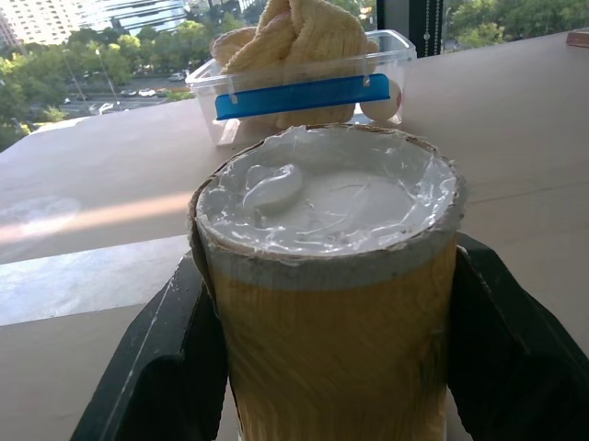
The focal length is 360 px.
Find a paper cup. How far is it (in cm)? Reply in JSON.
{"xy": [328, 276], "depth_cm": 5.6}
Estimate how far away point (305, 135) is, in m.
0.089
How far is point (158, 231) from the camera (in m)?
0.254
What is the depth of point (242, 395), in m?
0.075
